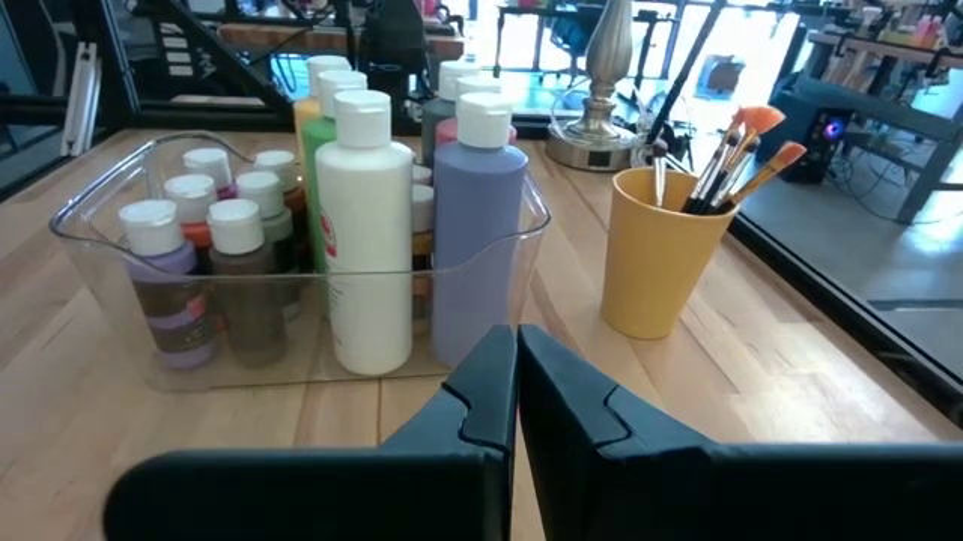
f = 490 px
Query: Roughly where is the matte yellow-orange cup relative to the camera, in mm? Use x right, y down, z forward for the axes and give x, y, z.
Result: [114, -15, 302]
